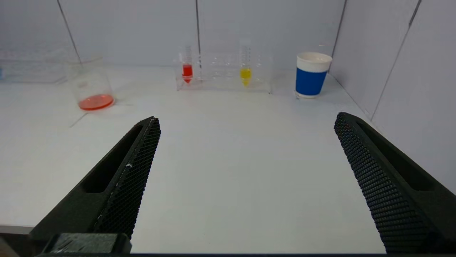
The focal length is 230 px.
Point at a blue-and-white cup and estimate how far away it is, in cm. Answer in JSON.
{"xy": [314, 61], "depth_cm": 50.0}
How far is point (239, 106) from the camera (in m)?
0.520
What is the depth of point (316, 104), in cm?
53.0
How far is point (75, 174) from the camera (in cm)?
34.3
